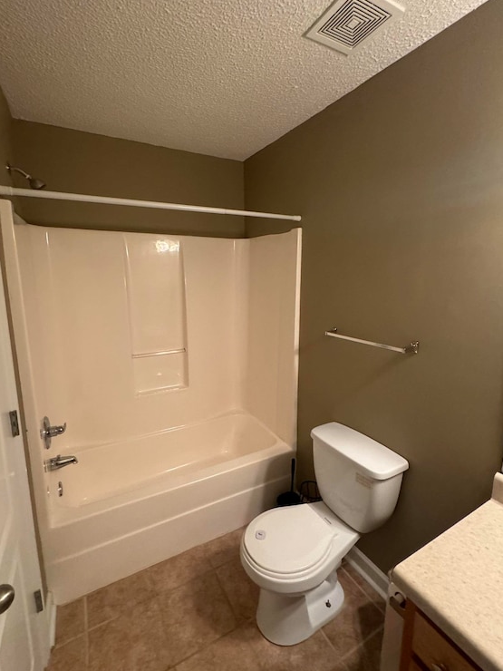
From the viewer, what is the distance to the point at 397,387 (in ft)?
4.60

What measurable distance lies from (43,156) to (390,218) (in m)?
1.93

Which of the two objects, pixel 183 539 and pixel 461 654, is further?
pixel 183 539

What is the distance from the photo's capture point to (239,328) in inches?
99.8

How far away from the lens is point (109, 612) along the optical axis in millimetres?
1509

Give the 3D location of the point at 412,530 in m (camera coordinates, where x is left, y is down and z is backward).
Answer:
(-0.70, 0.85, -1.42)

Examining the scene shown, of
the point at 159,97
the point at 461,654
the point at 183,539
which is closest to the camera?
the point at 461,654

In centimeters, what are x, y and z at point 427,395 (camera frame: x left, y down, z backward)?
(-70, 24, -129)

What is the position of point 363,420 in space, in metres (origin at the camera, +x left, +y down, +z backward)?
(-0.55, 0.41, -1.58)

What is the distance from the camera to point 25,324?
52.5 inches

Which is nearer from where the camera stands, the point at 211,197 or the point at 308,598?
the point at 308,598

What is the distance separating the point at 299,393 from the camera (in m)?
2.03

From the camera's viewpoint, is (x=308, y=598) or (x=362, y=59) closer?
(x=362, y=59)

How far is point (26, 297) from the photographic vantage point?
157 centimetres

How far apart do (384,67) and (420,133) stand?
1.19ft

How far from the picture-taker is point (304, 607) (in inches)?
56.2

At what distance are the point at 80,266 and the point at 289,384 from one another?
5.03 ft

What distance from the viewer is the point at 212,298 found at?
2.40m

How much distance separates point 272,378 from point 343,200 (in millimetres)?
1240

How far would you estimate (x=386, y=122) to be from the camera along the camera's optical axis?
4.37 ft

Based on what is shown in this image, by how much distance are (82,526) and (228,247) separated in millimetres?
1923

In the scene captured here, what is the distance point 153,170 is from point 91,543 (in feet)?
7.25

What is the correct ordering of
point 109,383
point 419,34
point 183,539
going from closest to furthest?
1. point 419,34
2. point 183,539
3. point 109,383
